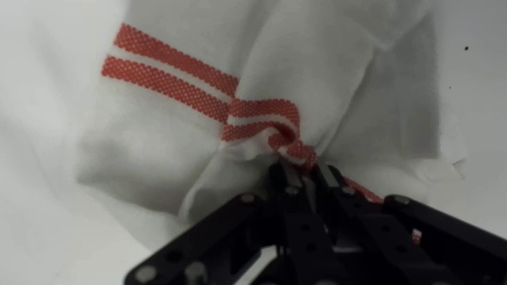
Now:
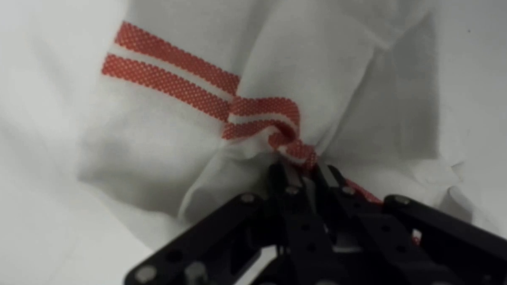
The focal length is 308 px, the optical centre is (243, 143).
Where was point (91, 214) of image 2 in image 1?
[83, 236]
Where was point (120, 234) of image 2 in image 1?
[110, 256]
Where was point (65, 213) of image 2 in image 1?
[58, 234]
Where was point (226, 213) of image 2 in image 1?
on the gripper
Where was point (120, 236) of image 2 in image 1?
[109, 258]
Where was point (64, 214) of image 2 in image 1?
[57, 236]
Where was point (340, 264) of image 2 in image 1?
on the gripper
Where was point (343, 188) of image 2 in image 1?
on the gripper
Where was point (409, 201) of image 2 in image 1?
on the gripper
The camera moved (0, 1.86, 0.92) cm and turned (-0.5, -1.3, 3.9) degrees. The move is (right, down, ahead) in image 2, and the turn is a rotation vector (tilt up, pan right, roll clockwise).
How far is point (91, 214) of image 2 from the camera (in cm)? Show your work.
Same point in image 1: (83, 236)
Lens distortion: small
With the camera's turn undone = (83, 236) rotated by (0.5, 1.3, -3.9) degrees = (99, 242)
Parallax in y = 242 - 214 = 28 px
Pixels from centre = 242 - 143 = 99 px
Depth = (focal length * move down - pixels from centre * move ahead) / parallax = (308 * 1.86 - 99 * 0.92) / 28 = (572.88 - 91.08) / 28 = 481.8 / 28 = 17.2 cm
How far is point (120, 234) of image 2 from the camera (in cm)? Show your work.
Same point in image 1: (110, 256)
Lens distortion: small
With the camera's turn undone = (110, 256) rotated by (0.5, 1.3, -3.9) degrees = (126, 260)
Parallax in y = 260 - 234 = 26 px
Pixels from centre = 260 - 143 = 117 px
Depth = (focal length * move down - pixels from centre * move ahead) / parallax = (308 * 1.86 - 117 * 0.92) / 26 = (572.88 - 107.64) / 26 = 465.24 / 26 = 17.9 cm
